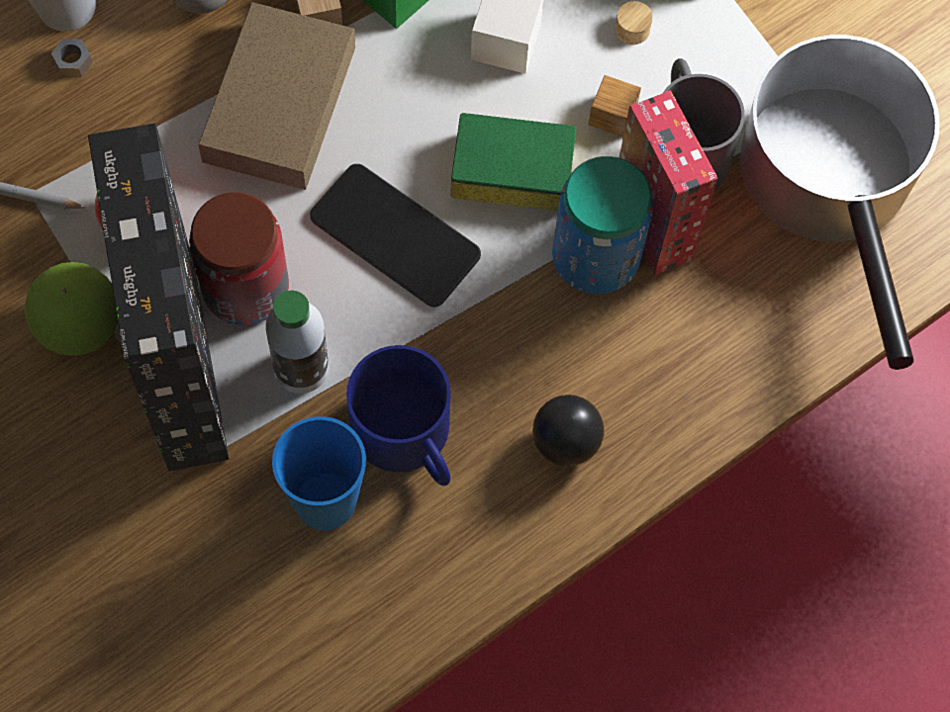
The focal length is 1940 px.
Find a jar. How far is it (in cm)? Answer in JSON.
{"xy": [602, 224], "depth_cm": 168.1}
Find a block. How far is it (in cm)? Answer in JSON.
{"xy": [613, 105], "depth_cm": 183.1}
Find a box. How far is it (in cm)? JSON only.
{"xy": [669, 178], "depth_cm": 165.4}
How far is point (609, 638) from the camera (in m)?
2.298
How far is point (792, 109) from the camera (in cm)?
187.2
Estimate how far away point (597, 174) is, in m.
1.699
